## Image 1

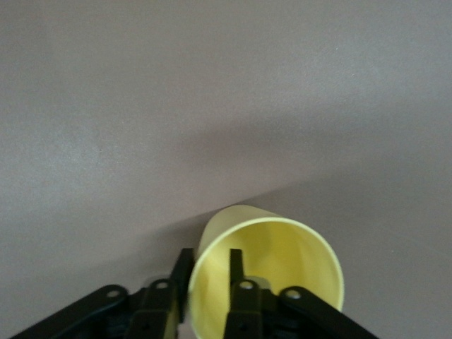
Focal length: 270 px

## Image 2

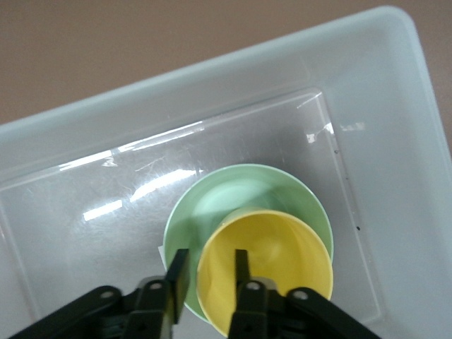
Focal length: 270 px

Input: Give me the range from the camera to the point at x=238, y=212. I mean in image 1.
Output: 16.7 centimetres.
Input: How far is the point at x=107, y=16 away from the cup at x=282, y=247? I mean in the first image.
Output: 19.7 centimetres.
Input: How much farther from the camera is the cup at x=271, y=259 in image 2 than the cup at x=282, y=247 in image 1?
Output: 3.3 centimetres.
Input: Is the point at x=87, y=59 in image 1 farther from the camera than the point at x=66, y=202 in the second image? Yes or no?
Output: No.
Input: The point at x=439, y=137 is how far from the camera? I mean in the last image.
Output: 14.1 centimetres.
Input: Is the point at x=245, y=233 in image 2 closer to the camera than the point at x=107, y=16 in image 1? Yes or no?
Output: No.
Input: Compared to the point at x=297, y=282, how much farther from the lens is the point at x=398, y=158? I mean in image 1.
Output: 5.5 centimetres.
